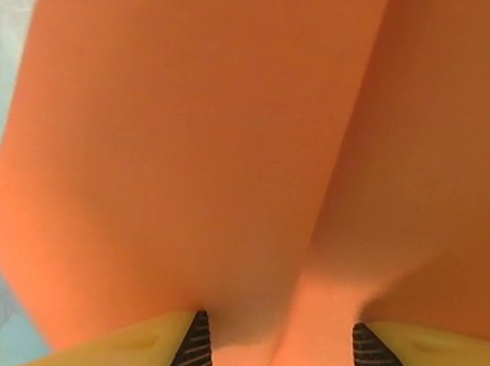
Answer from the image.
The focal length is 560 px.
wrist-cam TCP alignment to the partly orange paper sheet near (x=378, y=55) (mm) ... 10 right and 51 up
